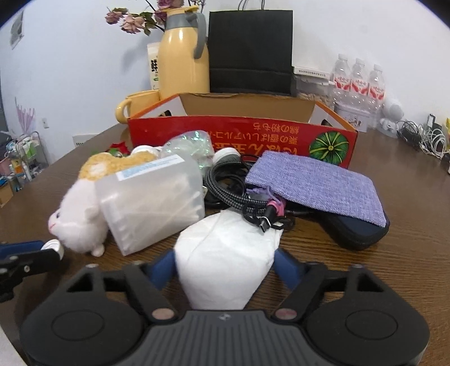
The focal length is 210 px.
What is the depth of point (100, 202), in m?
0.134
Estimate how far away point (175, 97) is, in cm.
41.8
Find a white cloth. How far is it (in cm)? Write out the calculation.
Position in the image: (224, 256)
Opposite edges: (176, 243), (262, 280)
Apparent size = sqrt((262 - 176)**2 + (280 - 243)**2) = 94 px
True size ~ 6.4 cm
Distance from the camera = focal length * true size / apparent size = 210 * 6.4 / 94 = 14.3 cm
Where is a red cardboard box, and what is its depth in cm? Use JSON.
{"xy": [253, 124], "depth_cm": 24.6}
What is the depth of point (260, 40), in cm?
44.8
